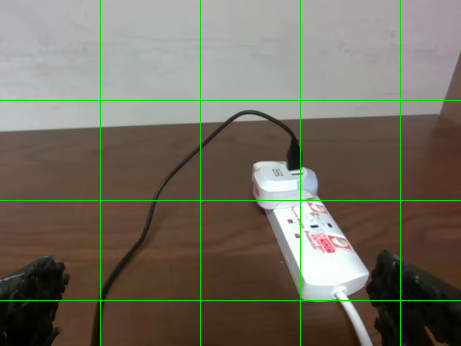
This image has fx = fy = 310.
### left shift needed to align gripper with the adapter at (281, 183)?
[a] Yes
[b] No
[b]

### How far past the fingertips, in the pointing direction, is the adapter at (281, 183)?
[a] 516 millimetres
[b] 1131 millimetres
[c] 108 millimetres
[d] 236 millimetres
[d]

